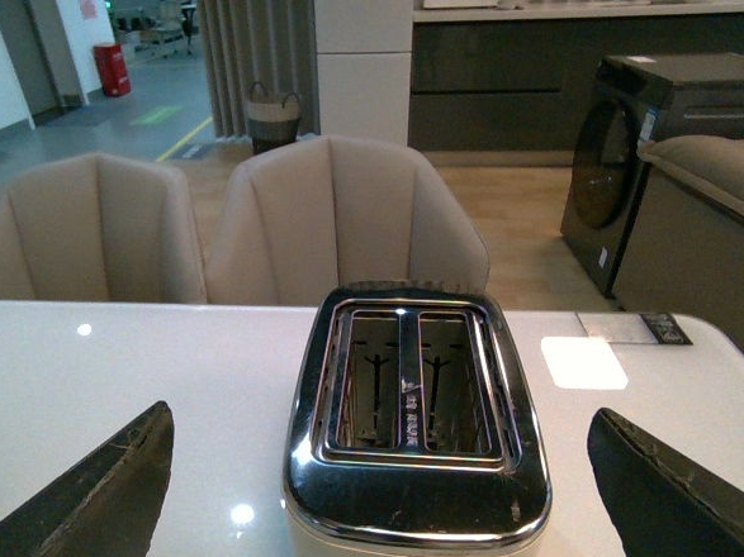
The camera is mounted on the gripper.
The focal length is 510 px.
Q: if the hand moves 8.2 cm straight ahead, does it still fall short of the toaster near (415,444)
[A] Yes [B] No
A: [A]
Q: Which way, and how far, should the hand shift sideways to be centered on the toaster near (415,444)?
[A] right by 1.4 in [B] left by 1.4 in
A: [A]
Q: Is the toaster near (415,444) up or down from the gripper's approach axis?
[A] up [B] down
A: [B]
